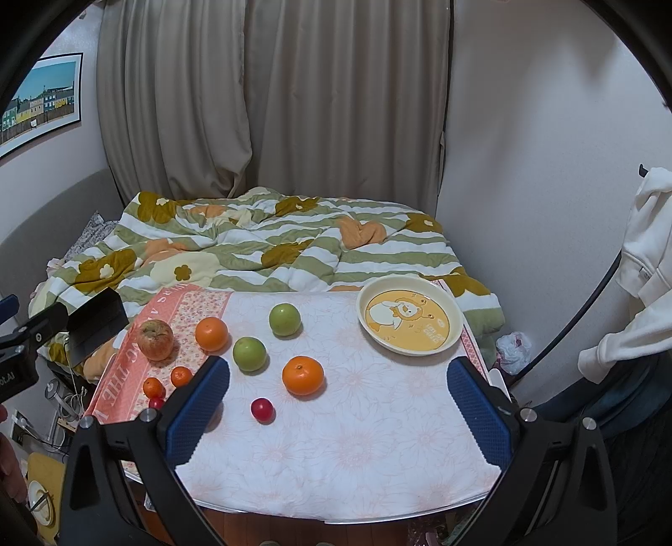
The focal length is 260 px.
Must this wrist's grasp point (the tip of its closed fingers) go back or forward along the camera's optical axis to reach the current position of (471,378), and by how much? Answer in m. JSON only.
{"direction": "back", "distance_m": 0.041}

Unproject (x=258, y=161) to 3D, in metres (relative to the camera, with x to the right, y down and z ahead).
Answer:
(-0.462, -0.735, 1.340)

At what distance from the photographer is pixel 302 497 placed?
231 mm

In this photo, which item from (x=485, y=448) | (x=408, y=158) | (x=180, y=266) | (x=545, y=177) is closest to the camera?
(x=485, y=448)

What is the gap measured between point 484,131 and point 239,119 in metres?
1.197

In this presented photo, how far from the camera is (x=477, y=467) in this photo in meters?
0.252

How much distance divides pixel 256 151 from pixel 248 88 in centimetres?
39.9

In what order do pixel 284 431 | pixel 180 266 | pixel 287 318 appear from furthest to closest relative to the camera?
1. pixel 180 266
2. pixel 287 318
3. pixel 284 431

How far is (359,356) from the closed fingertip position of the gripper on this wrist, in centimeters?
29.0

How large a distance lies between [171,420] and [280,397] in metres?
0.306

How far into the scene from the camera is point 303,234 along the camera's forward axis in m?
1.047

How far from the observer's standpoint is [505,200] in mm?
810

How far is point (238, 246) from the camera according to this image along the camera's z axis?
38.08 inches

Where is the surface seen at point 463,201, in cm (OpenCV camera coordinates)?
(63.6, -42.7, 114.1)

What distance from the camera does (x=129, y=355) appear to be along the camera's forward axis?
13.76 inches

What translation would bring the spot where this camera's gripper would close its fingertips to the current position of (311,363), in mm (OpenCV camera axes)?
(-36, 70, 218)

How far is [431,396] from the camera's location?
350 millimetres

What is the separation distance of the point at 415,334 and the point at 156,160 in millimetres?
1668

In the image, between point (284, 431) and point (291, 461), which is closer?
point (291, 461)

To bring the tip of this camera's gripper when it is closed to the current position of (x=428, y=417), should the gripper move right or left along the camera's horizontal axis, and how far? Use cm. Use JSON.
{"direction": "right", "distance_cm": 13.1}

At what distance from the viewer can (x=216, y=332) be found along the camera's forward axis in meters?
0.378

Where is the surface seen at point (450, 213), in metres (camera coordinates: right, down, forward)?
(0.625, -0.398, 1.279)

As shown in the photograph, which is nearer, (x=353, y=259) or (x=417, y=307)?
(x=417, y=307)

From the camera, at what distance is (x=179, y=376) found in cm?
31.9

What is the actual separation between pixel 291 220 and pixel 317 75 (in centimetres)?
84.5

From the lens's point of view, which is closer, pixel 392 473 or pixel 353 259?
pixel 392 473

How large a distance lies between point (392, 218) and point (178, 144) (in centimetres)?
127.3
